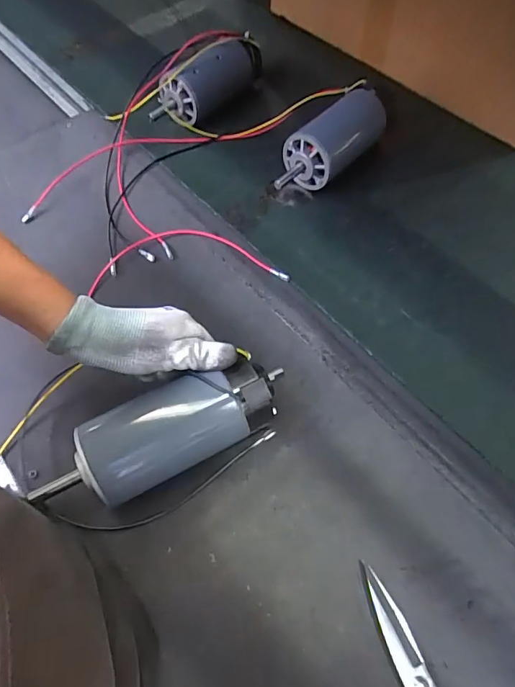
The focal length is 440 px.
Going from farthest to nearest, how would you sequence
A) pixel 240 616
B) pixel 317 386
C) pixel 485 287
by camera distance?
pixel 485 287 → pixel 317 386 → pixel 240 616

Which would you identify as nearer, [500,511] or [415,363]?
[500,511]

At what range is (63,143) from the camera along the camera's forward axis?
646mm

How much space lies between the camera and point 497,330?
1.558 feet

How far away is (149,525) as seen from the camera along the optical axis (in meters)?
0.376

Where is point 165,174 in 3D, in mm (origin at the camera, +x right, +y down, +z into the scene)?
(-130, -238, 610)

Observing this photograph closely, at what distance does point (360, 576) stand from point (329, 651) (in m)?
0.058

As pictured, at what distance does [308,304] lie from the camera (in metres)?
0.495

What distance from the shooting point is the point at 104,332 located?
13.26 inches

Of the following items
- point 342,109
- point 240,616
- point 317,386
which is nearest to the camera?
point 240,616

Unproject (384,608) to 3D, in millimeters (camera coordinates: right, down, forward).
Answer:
(98, 206, 343)

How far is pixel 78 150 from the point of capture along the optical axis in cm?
63.6

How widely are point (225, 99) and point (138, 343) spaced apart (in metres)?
0.527

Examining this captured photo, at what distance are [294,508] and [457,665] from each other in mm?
161

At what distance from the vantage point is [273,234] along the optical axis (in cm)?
56.4

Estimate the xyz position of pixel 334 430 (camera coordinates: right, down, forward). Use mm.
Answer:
(74, 83, 421)

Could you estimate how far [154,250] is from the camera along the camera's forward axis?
53.4 centimetres

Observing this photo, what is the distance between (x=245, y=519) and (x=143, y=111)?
0.584 metres

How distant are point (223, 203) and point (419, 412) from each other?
0.369 metres

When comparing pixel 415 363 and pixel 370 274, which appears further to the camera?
pixel 370 274

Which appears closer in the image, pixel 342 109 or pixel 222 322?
pixel 222 322

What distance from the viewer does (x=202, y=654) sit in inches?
13.19

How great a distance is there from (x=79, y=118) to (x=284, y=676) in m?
0.769
